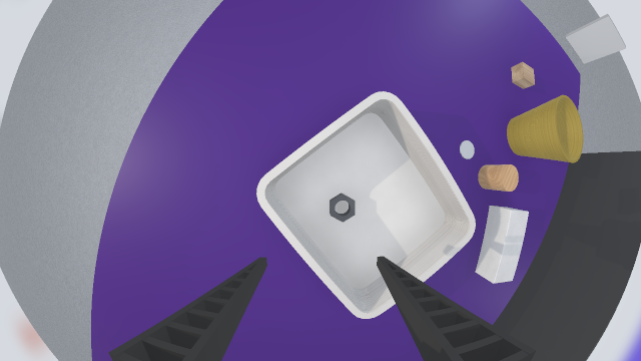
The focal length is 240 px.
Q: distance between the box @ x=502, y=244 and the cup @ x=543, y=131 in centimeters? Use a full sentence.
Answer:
The distance separating the box @ x=502, y=244 and the cup @ x=543, y=131 is roughly 14.5 cm.
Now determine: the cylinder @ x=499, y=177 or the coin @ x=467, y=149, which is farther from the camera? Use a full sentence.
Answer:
Given the cylinder @ x=499, y=177 and the coin @ x=467, y=149, the farther one from the lens is the coin.
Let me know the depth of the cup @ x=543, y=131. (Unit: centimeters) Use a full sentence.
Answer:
The image puts the cup @ x=543, y=131 at a depth of 18.4 cm.
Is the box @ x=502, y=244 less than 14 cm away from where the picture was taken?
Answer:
no
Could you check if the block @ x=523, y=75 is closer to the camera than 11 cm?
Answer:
no
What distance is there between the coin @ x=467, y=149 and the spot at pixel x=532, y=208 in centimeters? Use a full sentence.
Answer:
distance from the coin @ x=467, y=149 to the spot at pixel x=532, y=208 is roughly 17.0 cm
